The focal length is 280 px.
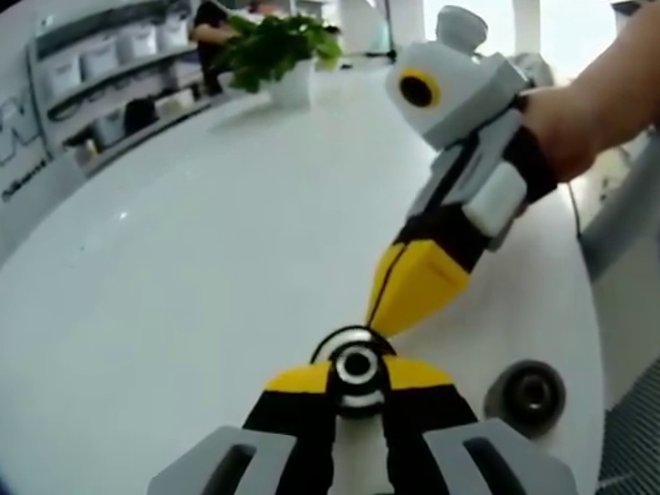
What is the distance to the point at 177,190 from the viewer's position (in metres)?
0.373

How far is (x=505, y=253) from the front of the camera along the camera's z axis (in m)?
0.183

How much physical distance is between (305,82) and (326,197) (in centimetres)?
55.7

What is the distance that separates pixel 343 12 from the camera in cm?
353.6

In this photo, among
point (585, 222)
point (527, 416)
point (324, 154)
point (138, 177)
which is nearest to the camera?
point (527, 416)

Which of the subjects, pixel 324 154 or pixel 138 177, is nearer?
pixel 324 154

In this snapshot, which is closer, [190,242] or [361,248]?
[361,248]

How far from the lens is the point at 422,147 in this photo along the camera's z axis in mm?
349

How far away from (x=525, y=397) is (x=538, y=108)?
0.160m

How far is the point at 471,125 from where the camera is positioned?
13.8cm

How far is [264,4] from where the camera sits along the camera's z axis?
2.246m

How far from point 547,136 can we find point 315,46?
2.140ft

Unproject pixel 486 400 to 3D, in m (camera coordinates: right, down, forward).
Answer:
(0.075, 0.078, 0.107)

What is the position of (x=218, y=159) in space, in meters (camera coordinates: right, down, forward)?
(-0.201, -0.152, 0.447)

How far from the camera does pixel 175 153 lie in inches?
22.48

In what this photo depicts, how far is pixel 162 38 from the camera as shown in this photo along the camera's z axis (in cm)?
135.9

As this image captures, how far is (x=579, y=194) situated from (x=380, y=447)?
0.327 meters

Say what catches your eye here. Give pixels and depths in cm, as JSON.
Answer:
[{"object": "wheel", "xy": [357, 360], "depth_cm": 12.4}]
